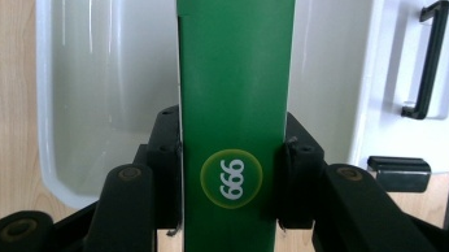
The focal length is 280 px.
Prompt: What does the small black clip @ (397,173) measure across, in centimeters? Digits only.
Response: 3.4

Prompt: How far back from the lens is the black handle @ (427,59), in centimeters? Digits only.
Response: 24.2

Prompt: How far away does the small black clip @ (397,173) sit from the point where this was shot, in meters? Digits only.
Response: 0.282

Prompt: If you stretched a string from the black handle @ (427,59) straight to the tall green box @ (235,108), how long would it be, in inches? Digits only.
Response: 10.0

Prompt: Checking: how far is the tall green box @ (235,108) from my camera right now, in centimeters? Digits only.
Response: 7.8

